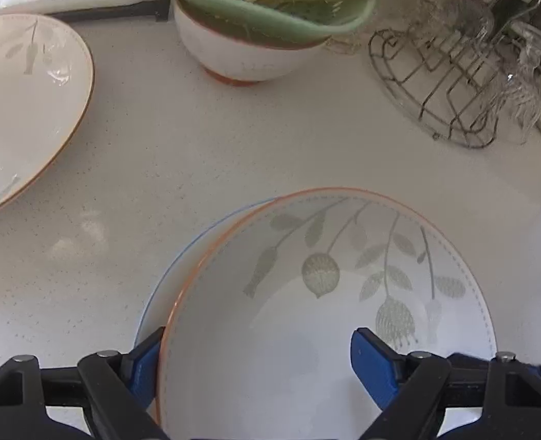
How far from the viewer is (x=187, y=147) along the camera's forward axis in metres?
0.24

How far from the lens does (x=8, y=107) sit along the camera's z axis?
0.710ft

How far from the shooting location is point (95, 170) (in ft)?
0.72

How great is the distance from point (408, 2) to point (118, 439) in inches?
15.23

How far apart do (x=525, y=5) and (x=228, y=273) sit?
55.8cm

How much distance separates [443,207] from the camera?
0.29m

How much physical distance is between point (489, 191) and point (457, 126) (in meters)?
0.07

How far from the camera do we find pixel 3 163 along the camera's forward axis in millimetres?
200

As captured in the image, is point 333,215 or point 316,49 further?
point 316,49

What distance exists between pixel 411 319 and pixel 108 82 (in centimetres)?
25.4

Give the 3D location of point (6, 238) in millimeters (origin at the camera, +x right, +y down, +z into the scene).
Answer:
(-151, 8, 184)

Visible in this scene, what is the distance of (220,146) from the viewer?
0.25m

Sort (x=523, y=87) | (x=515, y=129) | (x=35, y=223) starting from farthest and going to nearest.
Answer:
(x=515, y=129), (x=523, y=87), (x=35, y=223)

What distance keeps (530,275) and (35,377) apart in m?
0.38

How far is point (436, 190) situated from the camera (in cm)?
29.9

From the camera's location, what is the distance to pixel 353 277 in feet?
0.64

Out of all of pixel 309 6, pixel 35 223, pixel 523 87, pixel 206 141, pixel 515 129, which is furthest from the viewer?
pixel 515 129

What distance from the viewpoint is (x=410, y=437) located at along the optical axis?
6.1 cm

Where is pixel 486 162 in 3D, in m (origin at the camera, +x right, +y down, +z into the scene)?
(0.218, -0.061, 0.344)

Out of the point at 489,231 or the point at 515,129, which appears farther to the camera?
the point at 515,129

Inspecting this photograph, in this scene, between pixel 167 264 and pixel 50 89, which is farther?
pixel 50 89

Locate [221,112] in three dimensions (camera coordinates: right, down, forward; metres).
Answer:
(-0.035, -0.076, 0.266)

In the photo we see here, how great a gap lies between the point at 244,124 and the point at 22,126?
6.13 inches
